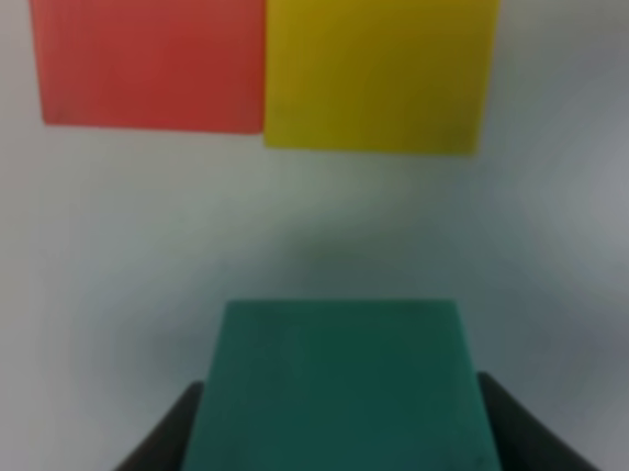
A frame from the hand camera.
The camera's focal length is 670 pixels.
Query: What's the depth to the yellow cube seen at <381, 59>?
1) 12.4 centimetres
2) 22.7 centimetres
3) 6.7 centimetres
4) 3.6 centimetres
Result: 1) 12.4 centimetres
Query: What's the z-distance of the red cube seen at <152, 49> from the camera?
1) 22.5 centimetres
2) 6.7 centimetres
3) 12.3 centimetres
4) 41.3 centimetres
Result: 3) 12.3 centimetres
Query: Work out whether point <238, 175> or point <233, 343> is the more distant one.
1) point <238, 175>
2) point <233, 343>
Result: 1) point <238, 175>
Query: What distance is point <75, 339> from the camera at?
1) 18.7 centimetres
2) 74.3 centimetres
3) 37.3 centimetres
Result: 1) 18.7 centimetres
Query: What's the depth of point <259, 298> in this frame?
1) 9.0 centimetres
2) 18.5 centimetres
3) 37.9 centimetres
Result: 2) 18.5 centimetres
